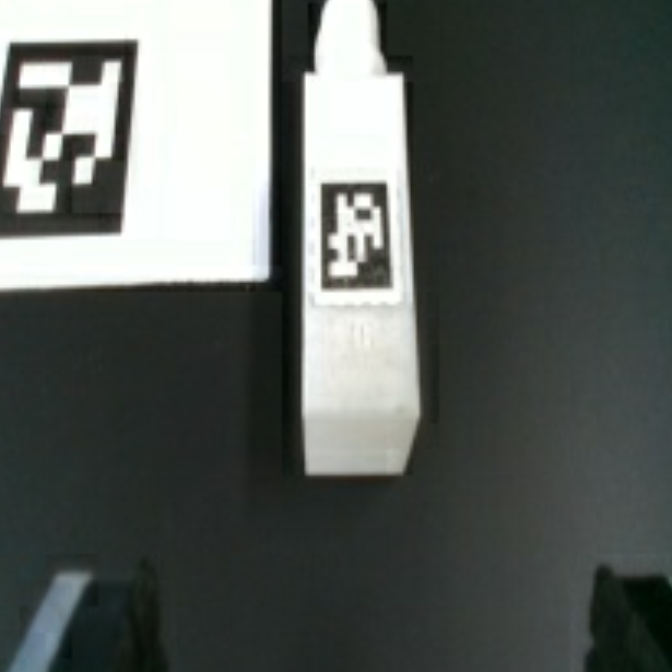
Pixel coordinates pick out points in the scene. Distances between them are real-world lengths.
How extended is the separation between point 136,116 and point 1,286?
0.055 meters

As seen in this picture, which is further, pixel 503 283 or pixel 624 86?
pixel 624 86

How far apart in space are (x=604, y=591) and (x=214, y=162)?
14.6cm

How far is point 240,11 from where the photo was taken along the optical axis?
0.665 ft

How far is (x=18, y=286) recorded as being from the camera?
17.1 cm

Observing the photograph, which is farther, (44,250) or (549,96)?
(549,96)

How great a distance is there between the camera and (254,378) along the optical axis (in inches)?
6.52

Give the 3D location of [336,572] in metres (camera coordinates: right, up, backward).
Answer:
(0.000, -0.039, -0.151)

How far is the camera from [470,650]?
0.483ft

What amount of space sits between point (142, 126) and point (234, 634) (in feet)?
0.352

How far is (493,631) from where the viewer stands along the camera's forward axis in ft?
0.487

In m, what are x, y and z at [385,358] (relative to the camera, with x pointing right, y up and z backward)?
(0.013, -0.003, -0.136)

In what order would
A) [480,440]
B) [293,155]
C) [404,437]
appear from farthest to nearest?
1. [293,155]
2. [480,440]
3. [404,437]

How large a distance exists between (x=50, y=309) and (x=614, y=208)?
0.637 ft

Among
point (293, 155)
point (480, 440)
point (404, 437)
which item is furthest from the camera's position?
point (293, 155)

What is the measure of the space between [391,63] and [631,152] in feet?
0.296

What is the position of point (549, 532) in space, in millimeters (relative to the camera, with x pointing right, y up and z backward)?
(64, -33, -156)

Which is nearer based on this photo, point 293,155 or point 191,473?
point 191,473

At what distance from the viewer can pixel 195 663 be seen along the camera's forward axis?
14.5cm

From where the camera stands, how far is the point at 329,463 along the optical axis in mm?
150

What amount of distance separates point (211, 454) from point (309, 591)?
3.8 cm

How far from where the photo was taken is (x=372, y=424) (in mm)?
135

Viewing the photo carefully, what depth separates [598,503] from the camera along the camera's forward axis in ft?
0.520
